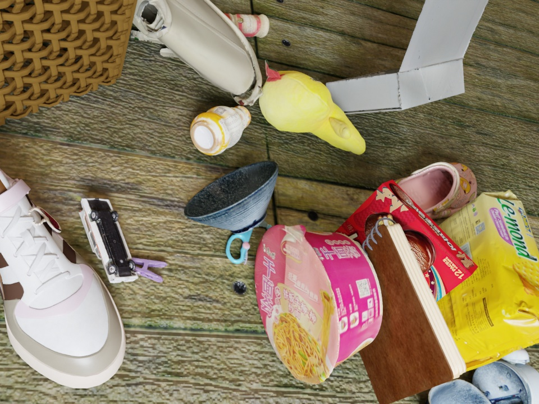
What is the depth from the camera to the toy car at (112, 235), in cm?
61.5
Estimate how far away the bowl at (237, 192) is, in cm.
67.7
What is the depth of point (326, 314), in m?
0.553
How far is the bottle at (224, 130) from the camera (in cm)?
76.0
